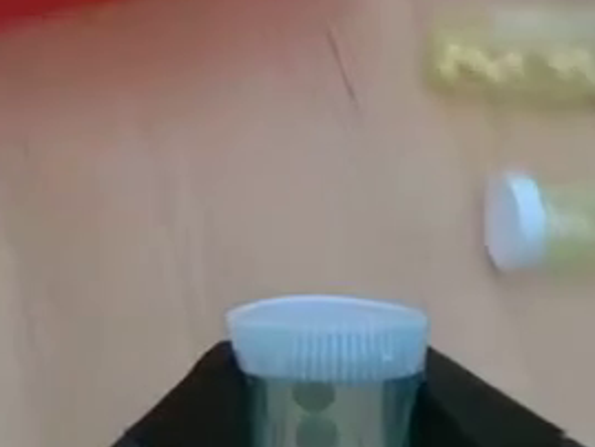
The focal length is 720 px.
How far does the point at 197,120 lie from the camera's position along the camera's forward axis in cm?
21.9

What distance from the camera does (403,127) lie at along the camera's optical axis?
0.222 metres

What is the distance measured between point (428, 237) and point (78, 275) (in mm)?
105

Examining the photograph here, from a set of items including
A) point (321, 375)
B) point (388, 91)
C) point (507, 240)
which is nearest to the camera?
point (321, 375)

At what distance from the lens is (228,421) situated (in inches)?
3.20

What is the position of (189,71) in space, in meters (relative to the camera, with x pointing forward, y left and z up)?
(0.223, 0.034, 0.047)

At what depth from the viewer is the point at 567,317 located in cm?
21.1

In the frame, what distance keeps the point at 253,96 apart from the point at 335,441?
0.149m

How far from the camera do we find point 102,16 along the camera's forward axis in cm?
22.5

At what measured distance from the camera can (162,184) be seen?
0.703ft

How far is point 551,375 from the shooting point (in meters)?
0.207

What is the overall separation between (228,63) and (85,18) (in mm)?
49

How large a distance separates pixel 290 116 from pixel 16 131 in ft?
0.279

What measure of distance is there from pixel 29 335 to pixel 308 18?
0.130 m

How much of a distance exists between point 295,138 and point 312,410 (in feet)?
0.454

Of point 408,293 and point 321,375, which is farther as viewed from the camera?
point 408,293

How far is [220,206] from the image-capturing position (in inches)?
8.40

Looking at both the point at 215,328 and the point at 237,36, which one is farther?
the point at 237,36

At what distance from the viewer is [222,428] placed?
79mm

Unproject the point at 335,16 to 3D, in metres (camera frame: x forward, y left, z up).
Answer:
(0.229, -0.011, 0.065)

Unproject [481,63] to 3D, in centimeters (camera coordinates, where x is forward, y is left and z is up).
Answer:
(21.9, -5.5, 4.8)

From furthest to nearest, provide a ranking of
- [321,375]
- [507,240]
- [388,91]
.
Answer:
[388,91] > [507,240] > [321,375]
